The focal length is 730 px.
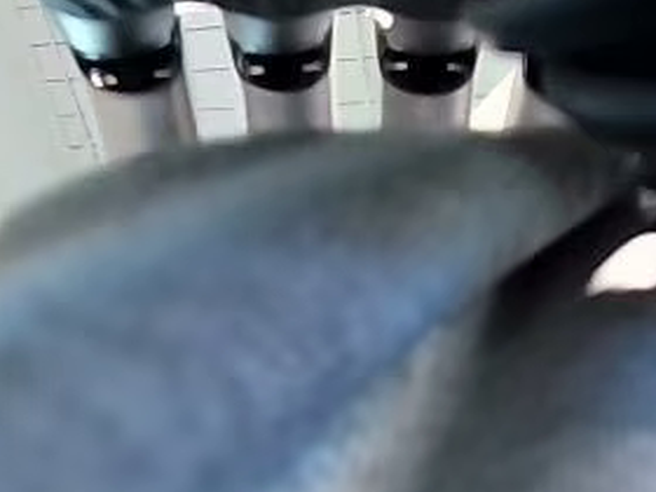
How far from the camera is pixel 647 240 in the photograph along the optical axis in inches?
3.38

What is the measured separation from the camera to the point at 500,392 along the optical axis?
7.1 cm

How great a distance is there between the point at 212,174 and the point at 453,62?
0.05 metres

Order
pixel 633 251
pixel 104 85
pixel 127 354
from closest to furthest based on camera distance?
pixel 127 354, pixel 633 251, pixel 104 85

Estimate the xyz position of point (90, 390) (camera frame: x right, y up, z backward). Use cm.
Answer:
(-2.0, -1.2, -6.3)

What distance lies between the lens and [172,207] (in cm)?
7.0

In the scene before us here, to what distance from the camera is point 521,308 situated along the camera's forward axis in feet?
0.26

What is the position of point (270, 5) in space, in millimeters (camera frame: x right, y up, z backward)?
(-6, 26, -88)

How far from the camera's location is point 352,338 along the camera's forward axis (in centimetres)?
6.4

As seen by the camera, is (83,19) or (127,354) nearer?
(127,354)

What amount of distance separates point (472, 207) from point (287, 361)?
0.088 ft

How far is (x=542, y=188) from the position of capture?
0.259 ft

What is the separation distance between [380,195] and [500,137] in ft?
0.08

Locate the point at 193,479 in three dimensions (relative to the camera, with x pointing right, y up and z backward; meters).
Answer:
(-0.013, -0.023, -0.070)

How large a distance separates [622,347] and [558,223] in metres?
0.01

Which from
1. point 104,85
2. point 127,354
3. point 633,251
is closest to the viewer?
point 127,354

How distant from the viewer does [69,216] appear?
6.8cm

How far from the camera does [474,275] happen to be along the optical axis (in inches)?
2.94

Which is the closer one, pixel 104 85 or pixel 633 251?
pixel 633 251

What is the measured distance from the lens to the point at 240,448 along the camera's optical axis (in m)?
0.06

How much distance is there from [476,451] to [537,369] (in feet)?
0.04

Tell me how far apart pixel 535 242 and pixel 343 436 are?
0.03 metres

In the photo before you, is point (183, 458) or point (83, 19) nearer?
point (183, 458)
